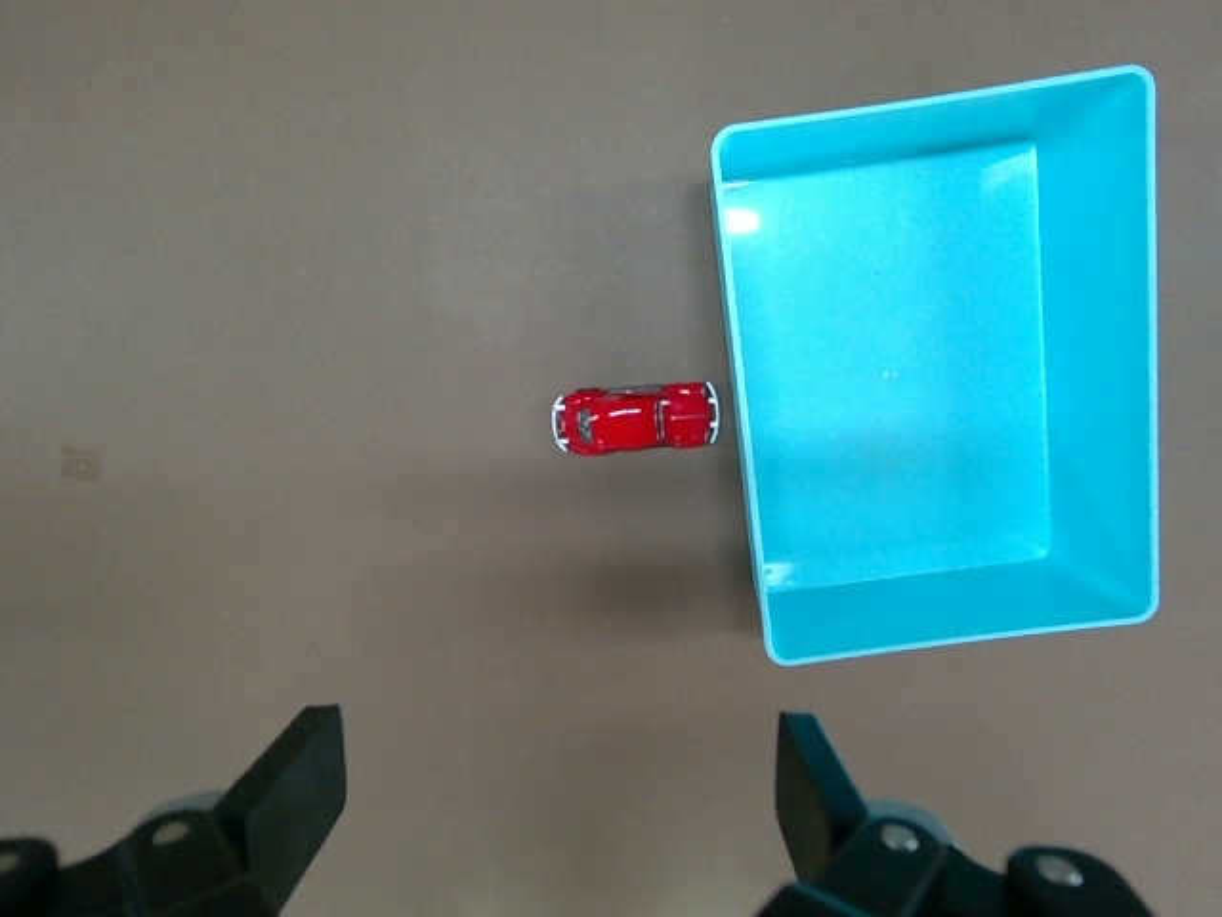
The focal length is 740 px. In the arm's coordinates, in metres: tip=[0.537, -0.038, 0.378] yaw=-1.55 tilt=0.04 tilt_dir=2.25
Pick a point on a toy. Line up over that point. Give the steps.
Toy: pixel (634, 419)
Where the gripper would land: (614, 468)
Gap right in the picture ≈ 0.016 m
Gap up in the picture ≈ 0.040 m
Picture right, in the arm's axes = (cos(yaw), sin(yaw)) = (cos(-1.55), sin(-1.55)) = (0.021, -1.000)
Picture up, in the arm's axes = (-sin(yaw), cos(yaw)) = (1.000, 0.021)
Move = gap right × picture right + gap up × picture up = 0.016 × (0.021, -1.000) + 0.040 × (1.000, 0.021) = (0.040, -0.015) m
Target = tip + move = (0.537, -0.038) + (0.040, -0.015) = (0.577, -0.053) m
Distance to move = √(0.040² + (-0.015)²) = 0.043 m
Lined up before moving (within 0.02 m)? 0.043 ≥ 0.02, so no
